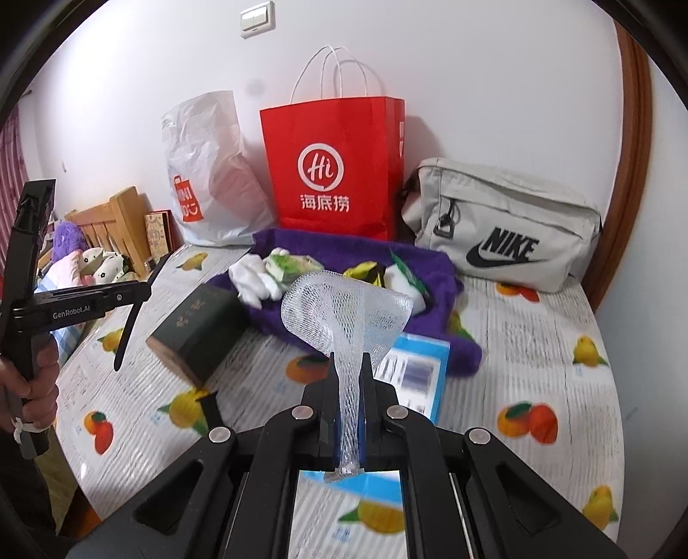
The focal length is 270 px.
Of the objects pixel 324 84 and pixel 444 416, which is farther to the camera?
pixel 324 84

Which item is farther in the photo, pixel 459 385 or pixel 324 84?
pixel 324 84

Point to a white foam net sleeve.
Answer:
[346, 314]

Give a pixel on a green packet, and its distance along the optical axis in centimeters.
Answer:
(290,265), 37.8 centimeters

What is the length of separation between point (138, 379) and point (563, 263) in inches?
26.68

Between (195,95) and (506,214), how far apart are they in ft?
2.56

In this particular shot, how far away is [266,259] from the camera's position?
447 millimetres

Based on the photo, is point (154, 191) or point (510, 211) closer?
point (510, 211)

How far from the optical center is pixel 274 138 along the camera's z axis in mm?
400

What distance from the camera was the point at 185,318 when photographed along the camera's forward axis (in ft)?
0.92

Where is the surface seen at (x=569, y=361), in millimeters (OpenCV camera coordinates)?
(308, 97, 266)

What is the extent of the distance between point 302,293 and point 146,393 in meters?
0.29

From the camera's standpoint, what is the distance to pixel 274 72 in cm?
40.8

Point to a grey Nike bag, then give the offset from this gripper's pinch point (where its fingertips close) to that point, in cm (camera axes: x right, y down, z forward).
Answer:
[503,228], offset (23.3, -13.3, 21.8)

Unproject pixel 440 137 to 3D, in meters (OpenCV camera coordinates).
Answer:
(0.172, -0.293, 0.420)

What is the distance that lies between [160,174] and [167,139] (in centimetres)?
43.5

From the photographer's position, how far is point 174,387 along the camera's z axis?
272 mm

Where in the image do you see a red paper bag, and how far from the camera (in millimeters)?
(336, 168), 400 millimeters

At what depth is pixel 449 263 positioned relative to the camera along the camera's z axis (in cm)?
38.5

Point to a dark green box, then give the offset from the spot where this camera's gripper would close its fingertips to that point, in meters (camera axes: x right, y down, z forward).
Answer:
(198, 331), offset (-0.175, 0.009, 0.138)

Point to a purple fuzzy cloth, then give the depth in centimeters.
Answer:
(434, 267), 38.5 centimeters

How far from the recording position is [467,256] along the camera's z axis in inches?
15.51

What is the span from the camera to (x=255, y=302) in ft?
1.13
